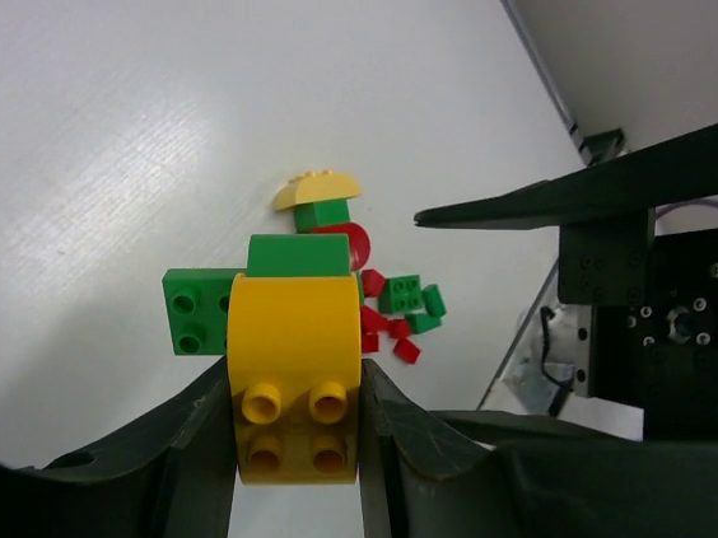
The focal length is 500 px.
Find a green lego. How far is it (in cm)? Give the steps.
Pixel: (195, 293)
Endpoints: (202, 269), (202, 354)
Span in pixels = 354 − 269 = 85 px
Real span ≈ 2.9 cm
Distance = focal length × real span ÷ span in pixels = 500 × 2.9 ÷ 85 = 17.1 cm
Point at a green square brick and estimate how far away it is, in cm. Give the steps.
Pixel: (322, 213)
Endpoints: (294, 220), (348, 209)
Span in pixels = √((348 − 294)² + (220 − 209)²) = 55 px
Real span ≈ 4.2 cm
Distance = focal length × real span ÷ span in pixels = 500 × 4.2 ÷ 55 = 38.2 cm
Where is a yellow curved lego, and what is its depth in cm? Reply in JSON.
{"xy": [294, 327], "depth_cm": 12.1}
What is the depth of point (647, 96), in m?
0.63
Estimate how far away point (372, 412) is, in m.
0.10
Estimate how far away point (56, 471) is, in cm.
6.5
